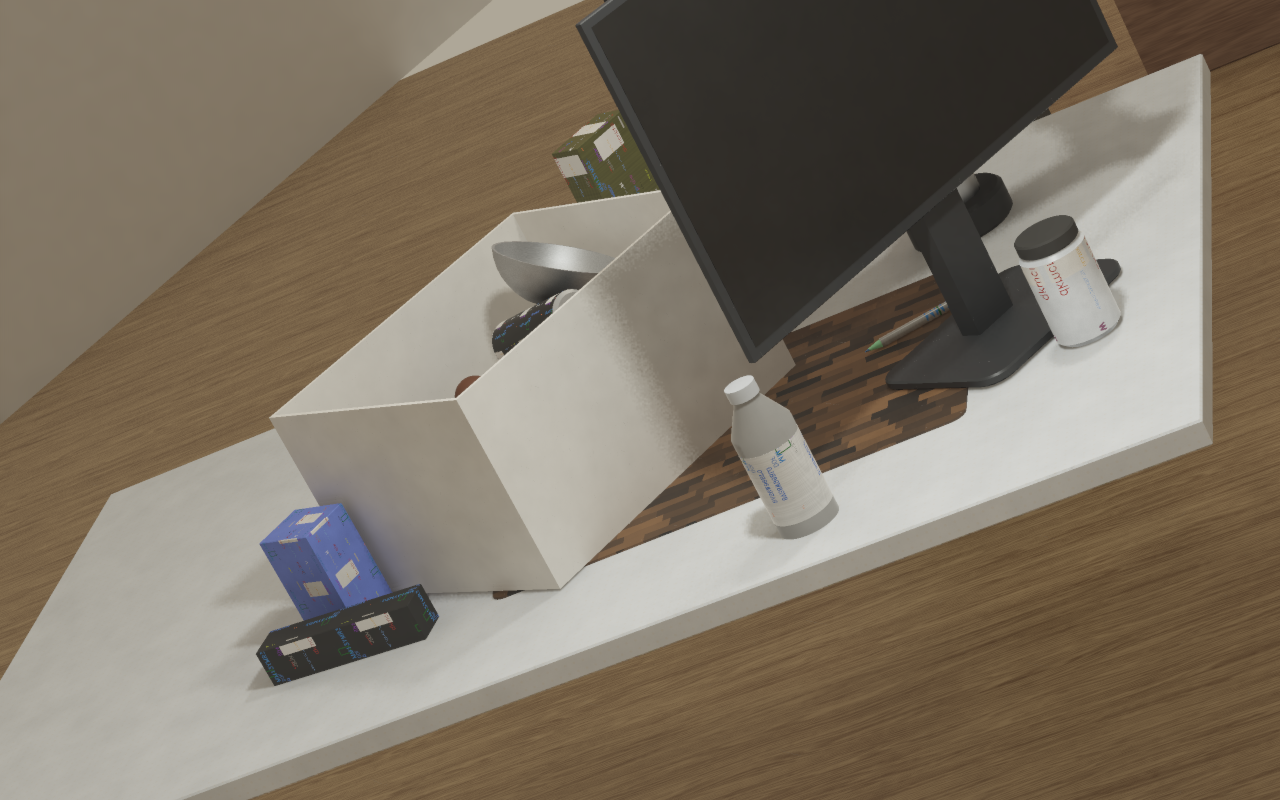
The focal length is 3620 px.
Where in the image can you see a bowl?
[545,267]

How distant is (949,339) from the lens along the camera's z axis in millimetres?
3583

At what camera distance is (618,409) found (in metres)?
3.578

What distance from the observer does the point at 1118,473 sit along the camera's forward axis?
10.540 feet

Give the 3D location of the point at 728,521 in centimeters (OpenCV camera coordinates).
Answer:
(8.5, 11.7, 347.3)

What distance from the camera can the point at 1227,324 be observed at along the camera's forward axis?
5.054 meters

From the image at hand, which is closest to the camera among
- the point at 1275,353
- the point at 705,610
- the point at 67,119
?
the point at 705,610

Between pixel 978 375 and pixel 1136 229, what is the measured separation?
0.290 metres

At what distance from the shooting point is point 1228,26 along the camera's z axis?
19.518 ft

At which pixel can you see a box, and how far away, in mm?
[323, 561], 3631 mm

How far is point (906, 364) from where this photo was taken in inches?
140.87

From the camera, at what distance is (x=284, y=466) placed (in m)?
4.237

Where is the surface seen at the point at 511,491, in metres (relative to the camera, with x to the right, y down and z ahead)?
(-0.124, 0.088, 3.479)

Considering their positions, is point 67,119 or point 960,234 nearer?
point 960,234

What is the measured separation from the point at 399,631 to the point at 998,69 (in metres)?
0.810

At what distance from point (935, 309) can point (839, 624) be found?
1177 millimetres

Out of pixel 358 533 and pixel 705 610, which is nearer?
pixel 705 610

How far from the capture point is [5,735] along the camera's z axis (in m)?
3.881

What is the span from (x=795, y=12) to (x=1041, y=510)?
60.75 inches
